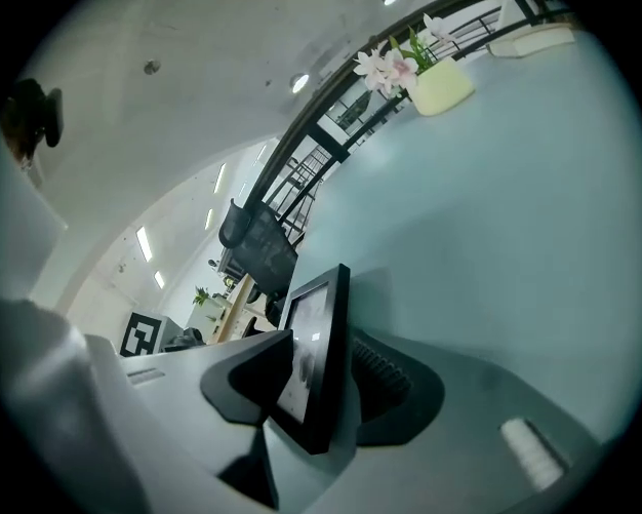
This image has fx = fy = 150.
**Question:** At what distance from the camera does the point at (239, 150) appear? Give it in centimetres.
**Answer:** 253.6 centimetres

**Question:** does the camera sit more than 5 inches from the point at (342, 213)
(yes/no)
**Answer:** yes

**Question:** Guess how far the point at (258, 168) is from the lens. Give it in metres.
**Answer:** 4.445 metres

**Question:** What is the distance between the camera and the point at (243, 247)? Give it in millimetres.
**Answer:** 899 millimetres

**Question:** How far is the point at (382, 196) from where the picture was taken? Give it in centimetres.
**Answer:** 18.9 centimetres

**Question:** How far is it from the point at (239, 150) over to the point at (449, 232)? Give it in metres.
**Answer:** 3.676 metres

